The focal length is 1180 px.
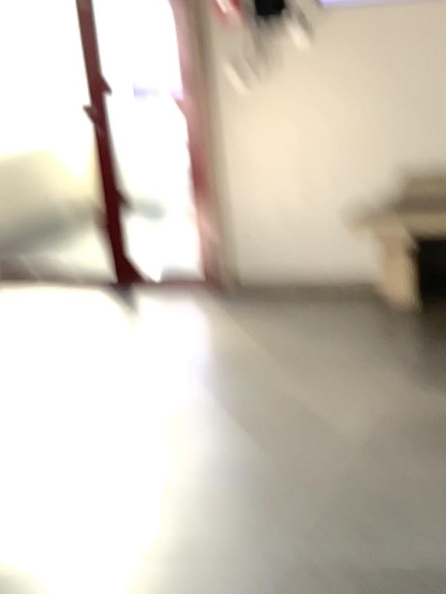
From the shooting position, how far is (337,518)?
11.7 feet

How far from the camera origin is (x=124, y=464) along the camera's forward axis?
425cm

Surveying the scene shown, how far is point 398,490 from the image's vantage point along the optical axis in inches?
146

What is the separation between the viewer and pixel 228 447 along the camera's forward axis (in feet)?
14.1
